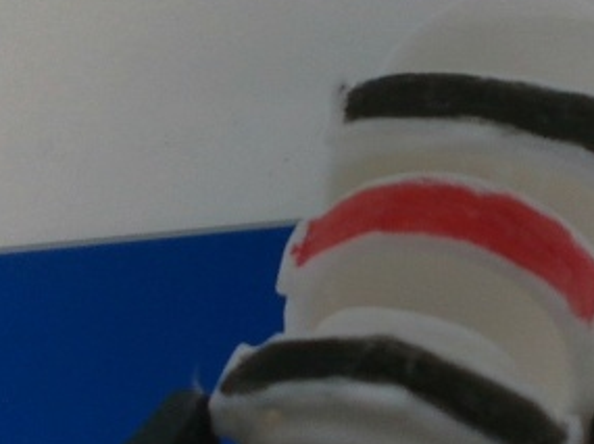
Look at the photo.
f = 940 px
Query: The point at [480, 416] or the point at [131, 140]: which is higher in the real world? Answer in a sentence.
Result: The point at [480, 416] is higher.
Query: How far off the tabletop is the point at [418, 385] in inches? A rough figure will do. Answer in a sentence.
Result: Its height is 4 in.
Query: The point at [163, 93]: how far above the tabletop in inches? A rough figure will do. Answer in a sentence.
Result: It's 0 in up.
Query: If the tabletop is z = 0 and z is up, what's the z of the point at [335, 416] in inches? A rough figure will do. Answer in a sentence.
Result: It's 4 in up.
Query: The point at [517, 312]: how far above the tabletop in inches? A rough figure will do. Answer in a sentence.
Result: Its height is 4 in.
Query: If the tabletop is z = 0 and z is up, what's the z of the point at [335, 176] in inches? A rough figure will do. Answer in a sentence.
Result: It's 4 in up.
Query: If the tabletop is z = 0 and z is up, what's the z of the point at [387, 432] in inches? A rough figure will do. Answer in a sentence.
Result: Its height is 4 in.
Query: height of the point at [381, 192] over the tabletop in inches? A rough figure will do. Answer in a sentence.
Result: It's 4 in up.
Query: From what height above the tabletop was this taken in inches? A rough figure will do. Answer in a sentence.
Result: It's 8 in up.
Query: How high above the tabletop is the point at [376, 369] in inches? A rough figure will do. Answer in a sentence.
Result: It's 4 in up.
